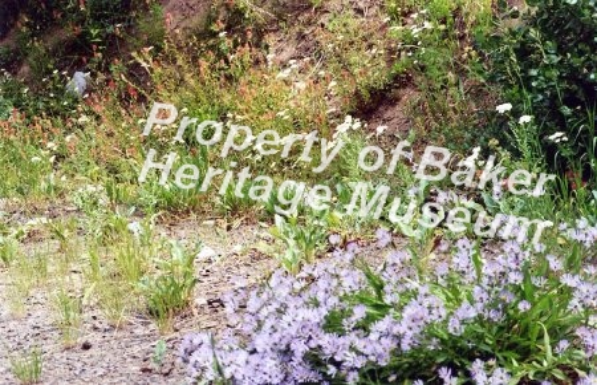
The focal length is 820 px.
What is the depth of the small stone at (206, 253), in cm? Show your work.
Endpoints: (196, 255), (217, 255)
True span ≈ 11.7 cm
Span in pixels = 217 - 196 = 21 px
Distance = focal length × true span / span in pixels = 820 × 11.7 / 21 = 456.9 cm
